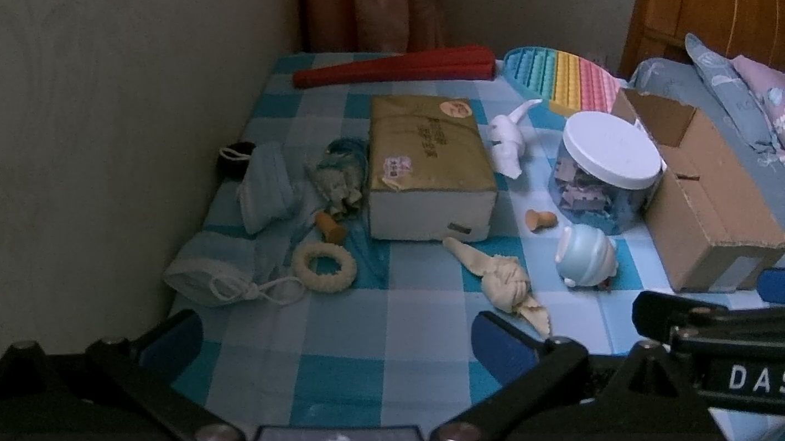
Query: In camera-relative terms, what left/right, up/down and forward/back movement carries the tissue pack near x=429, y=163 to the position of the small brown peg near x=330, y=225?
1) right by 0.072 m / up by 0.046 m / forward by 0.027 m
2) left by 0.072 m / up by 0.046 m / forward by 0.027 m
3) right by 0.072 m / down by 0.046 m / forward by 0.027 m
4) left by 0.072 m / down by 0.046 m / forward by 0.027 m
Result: 4)
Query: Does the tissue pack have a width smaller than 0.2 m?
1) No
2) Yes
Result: 2)
